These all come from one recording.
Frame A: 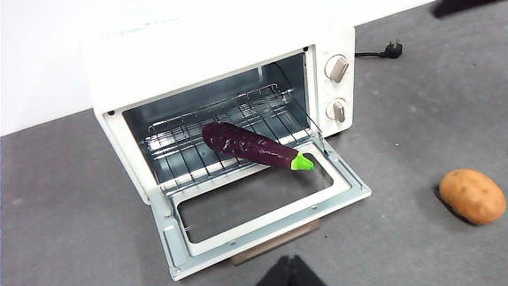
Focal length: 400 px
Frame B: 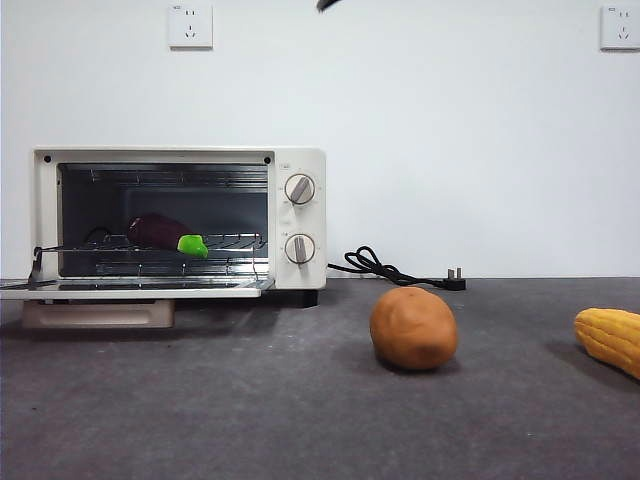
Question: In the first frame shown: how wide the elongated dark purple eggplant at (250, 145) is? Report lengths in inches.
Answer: approx. 1.5 in

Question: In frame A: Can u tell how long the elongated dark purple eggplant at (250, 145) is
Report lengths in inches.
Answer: approx. 6.8 in

